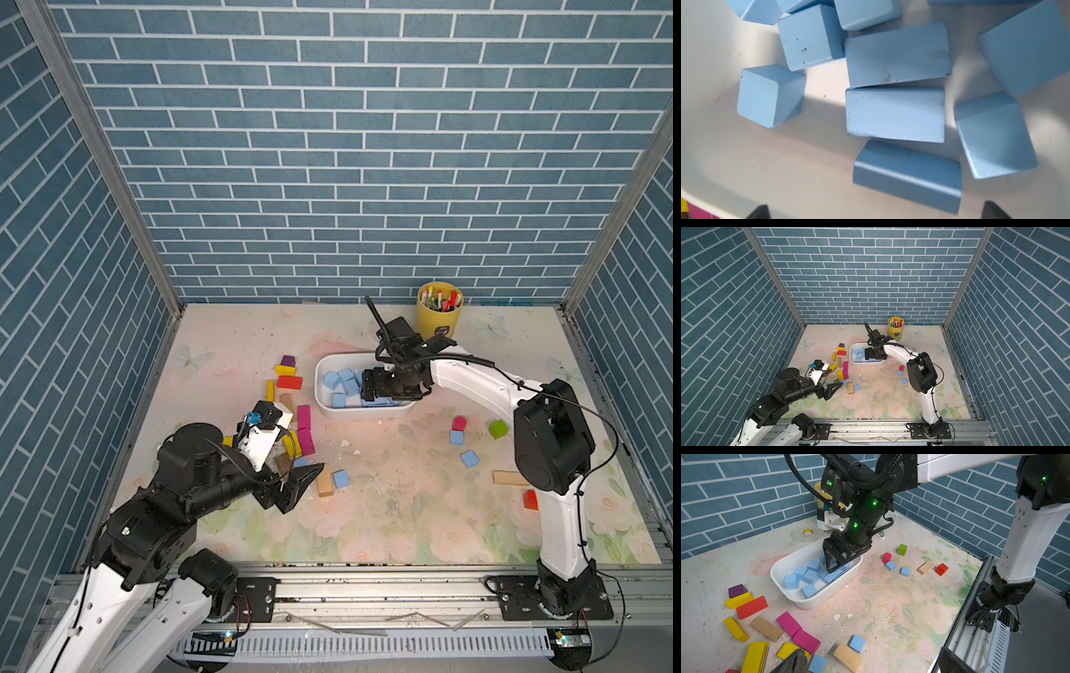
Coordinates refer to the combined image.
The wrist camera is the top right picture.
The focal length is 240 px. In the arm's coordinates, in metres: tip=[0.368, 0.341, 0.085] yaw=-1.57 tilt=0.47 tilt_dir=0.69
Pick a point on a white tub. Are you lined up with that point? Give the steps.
White tub: pixel (695, 115)
Spot straight below the gripper: (895, 165)
Offset right in the image ≈ -0.133 m
Offset up in the image ≈ 0.020 m
Image right, in the arm's axes = (cos(yaw), sin(yaw)) = (cos(-1.57), sin(-1.57)) = (0.001, -1.000)
Image up, in the arm's axes = (-sin(yaw), cos(yaw)) = (1.000, 0.001)
Move = offset right * image right + offset up * image up = -0.133 * (0.001, -1.000) + 0.020 * (1.000, 0.001) = (0.020, 0.133) m
New position = tip + move = (0.368, 0.341) + (0.020, 0.133) = (0.388, 0.474) m
Length of the move = sqrt(0.020^2 + 0.133^2) = 0.134 m
Lined up (within 0.02 m)? 0.134 >= 0.02, so no
